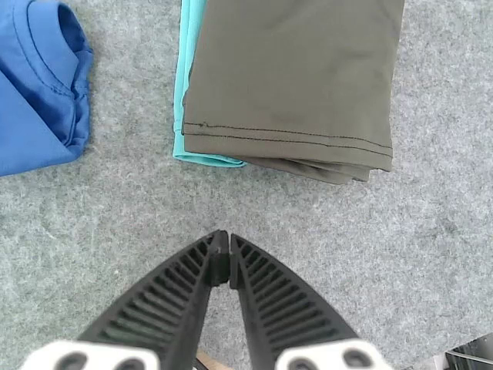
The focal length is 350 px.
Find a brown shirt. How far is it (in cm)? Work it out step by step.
Position in the image: (293, 69)
Edges: (176, 77), (390, 93)
Size in the image = sqrt((390 - 176)^2 + (93 - 77)^2) = 215 px
True size ≈ 16.0 cm
Depth = focal length * true size / size in the image = 350 * 16.0 / 215 = 26.0 cm
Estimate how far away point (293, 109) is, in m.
0.235
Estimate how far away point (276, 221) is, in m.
0.274
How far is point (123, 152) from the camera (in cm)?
24.9
